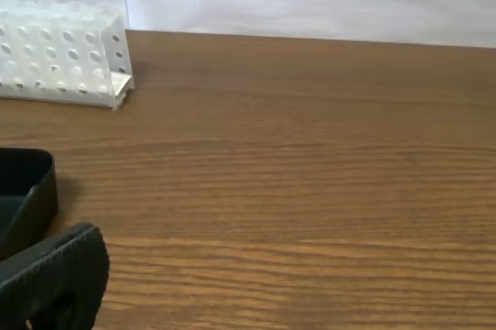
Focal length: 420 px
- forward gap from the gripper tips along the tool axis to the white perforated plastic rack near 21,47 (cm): 33
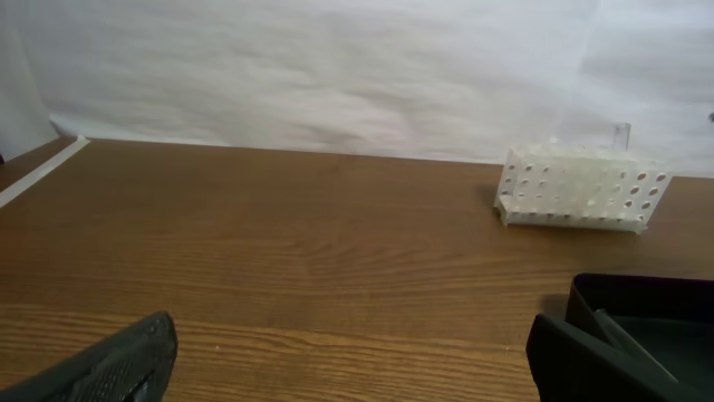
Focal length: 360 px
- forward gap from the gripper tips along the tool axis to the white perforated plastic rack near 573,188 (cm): 35
